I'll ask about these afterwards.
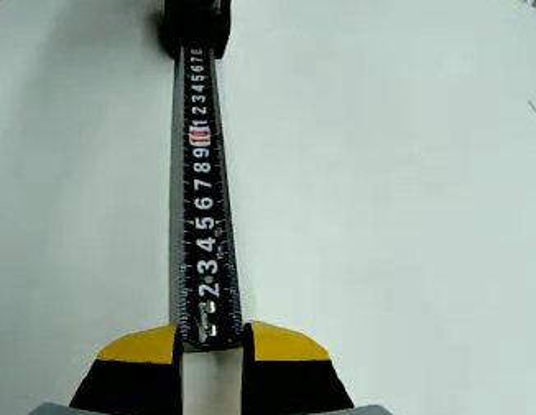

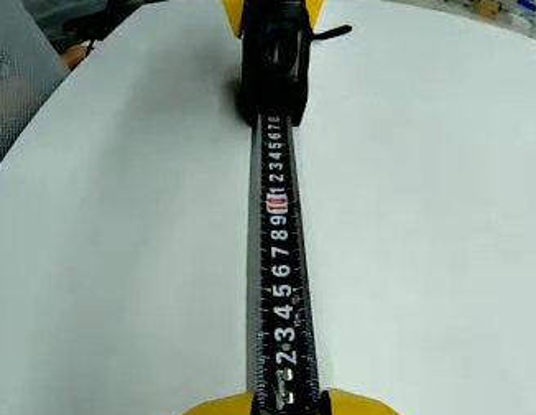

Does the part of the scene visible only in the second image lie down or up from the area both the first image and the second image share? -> Up
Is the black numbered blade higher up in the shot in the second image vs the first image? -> No
